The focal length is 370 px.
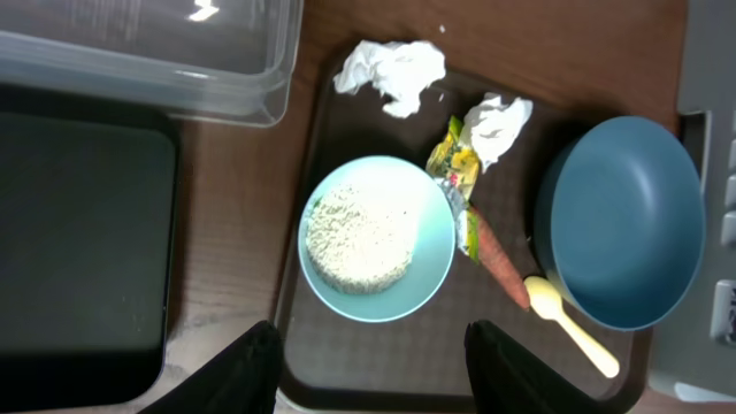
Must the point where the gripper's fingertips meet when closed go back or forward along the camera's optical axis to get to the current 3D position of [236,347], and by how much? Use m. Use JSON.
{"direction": "back", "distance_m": 0.018}

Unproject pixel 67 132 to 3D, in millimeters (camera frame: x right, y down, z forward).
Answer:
(-205, -51, 249)

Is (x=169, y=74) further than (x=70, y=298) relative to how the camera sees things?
No

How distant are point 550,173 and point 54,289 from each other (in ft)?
1.314

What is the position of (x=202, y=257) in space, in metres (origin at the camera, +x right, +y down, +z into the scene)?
(-0.125, 0.036, 0.277)

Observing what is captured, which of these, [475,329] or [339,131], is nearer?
[475,329]

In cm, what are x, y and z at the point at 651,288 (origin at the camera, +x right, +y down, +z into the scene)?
(28.9, 8.2, 38.0)

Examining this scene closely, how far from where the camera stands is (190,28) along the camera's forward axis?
27.3 centimetres

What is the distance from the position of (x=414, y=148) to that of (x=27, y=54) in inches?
10.01

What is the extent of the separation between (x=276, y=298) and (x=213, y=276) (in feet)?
0.165

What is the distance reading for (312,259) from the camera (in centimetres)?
28.4

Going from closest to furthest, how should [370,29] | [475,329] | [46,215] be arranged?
[475,329] < [46,215] < [370,29]

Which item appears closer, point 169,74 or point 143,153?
point 169,74

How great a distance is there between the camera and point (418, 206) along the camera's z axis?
1.001 ft

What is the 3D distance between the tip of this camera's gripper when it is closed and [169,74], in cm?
16.8

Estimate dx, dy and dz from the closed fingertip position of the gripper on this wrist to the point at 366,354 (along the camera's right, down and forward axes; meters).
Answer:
(-0.002, 0.090, 0.220)

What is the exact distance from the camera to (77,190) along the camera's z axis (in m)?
0.251

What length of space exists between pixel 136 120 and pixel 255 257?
12.8cm

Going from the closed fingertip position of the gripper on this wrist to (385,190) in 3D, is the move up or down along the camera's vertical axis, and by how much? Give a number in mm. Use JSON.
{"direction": "up", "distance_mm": 48}

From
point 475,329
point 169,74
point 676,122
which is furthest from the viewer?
point 676,122

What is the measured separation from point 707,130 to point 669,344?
237mm

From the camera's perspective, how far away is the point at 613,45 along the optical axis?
1.337 feet

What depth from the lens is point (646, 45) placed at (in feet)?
1.388

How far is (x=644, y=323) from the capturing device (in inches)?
13.82

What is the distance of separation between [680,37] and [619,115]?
0.463 feet

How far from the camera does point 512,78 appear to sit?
0.364 m

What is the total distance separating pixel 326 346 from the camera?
11.98 inches
